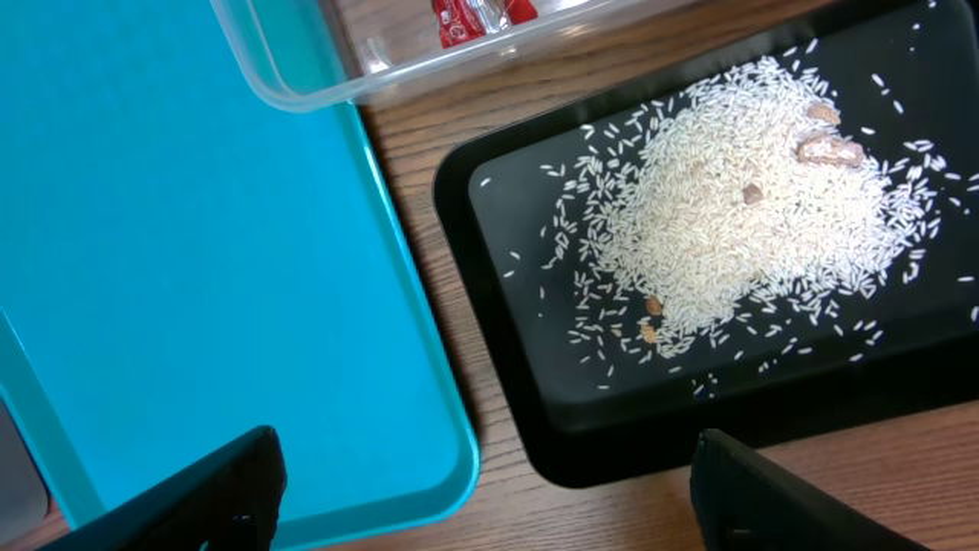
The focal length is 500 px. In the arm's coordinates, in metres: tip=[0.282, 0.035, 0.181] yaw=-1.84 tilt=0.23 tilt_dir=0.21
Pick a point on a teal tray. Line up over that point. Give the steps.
Teal tray: at (216, 306)
Going straight down, the gripper lands at: (523, 261)
Offset right in the image ≈ -0.190 m
Offset up in the image ≈ -0.036 m
Image right, in the arm's axes = (cos(yaw), sin(yaw)) = (cos(-1.84), sin(-1.84)) = (-0.266, -0.964)
Image up, in the arm's axes = (-sin(yaw), cos(yaw)) = (0.964, -0.266)
Move = offset right × image right + offset up × image up = -0.190 × (-0.266, -0.964) + (-0.036) × (0.964, -0.266) = (0.016, 0.193) m
New position = tip + move = (0.282, 0.035) + (0.016, 0.193) = (0.298, 0.228) m
Length of the move = √(0.016² + 0.193²) = 0.194 m
Lined up already (within 0.02 m)? 0.194 ≥ 0.02, so no
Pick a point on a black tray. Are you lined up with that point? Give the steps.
Black tray: at (614, 433)
Going straight down, the gripper lands at: (523, 261)
Offset right in the image ≈ 0.055 m
Offset up in the image ≈ -0.100 m
Image right, in the arm's axes = (cos(yaw), sin(yaw)) = (cos(-1.84), sin(-1.84)) = (-0.266, -0.964)
Image up, in the arm's axes = (-sin(yaw), cos(yaw)) = (0.964, -0.266)
Move = offset right × image right + offset up × image up = 0.055 × (-0.266, -0.964) + (-0.100) × (0.964, -0.266) = (-0.111, -0.026) m
New position = tip + move = (0.282, 0.035) + (-0.111, -0.026) = (0.171, 0.009) m
Length of the move = √((-0.111)² + (-0.026)²) = 0.114 m
Lined up (within 0.02 m)? 0.114 ≥ 0.02, so no
